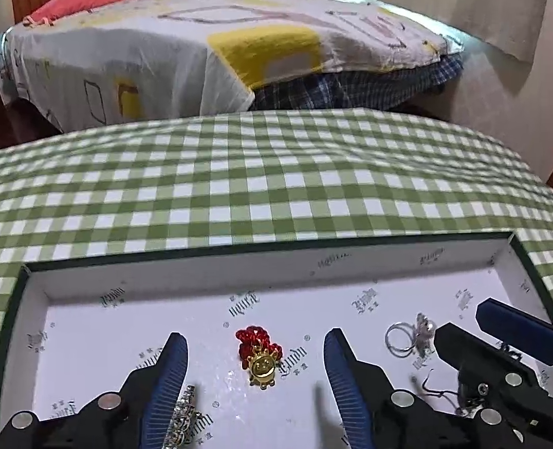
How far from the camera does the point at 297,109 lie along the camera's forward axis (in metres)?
0.52

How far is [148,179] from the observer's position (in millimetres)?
246

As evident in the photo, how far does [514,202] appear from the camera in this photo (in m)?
0.28

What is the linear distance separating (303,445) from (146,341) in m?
0.10

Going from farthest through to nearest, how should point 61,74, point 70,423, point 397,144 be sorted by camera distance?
point 61,74 → point 397,144 → point 70,423

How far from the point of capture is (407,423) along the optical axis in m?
0.06

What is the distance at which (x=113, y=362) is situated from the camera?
0.14m

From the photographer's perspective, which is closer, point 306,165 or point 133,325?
point 133,325

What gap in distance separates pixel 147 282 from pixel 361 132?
0.993ft

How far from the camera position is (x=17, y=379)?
105mm

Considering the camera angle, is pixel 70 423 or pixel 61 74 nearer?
pixel 70 423

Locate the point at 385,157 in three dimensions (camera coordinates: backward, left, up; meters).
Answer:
(-0.306, -0.112, 0.070)

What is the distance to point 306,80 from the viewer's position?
49.7 cm

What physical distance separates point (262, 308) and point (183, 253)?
54 millimetres

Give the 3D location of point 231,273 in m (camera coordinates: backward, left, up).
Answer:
(-0.167, 0.024, -0.026)

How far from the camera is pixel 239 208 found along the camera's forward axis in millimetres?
227

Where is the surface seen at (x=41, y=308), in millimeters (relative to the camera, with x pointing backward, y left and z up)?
(-146, 140, -47)

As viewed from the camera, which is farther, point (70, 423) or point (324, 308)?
point (324, 308)

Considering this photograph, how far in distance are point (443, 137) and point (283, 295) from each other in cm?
35.8

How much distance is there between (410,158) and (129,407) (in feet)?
1.17

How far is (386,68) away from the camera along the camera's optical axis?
70.5 cm

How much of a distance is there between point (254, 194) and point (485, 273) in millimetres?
191

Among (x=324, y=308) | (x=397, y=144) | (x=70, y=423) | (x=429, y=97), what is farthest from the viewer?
(x=429, y=97)
